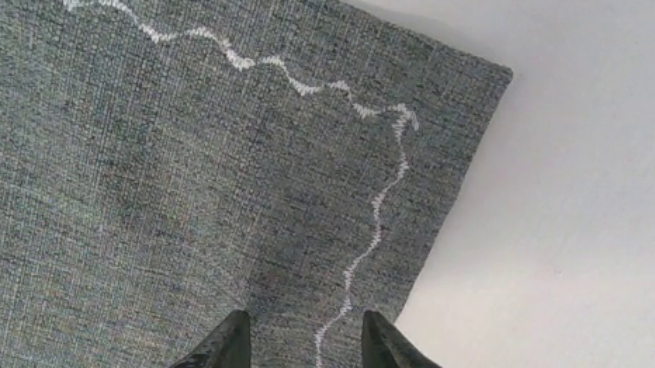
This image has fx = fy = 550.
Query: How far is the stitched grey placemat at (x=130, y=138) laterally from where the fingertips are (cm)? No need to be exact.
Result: To line the gripper up with the stitched grey placemat at (x=130, y=138), it needs to move 5 centimeters to the left.
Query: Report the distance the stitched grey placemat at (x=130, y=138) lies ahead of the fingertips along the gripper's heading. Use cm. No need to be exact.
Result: Projected onto the approach axis, the distance from the fingertips to the stitched grey placemat at (x=130, y=138) comes to 3 centimeters.
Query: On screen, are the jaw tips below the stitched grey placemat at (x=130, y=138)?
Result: Yes.
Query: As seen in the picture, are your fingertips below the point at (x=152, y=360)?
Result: No.
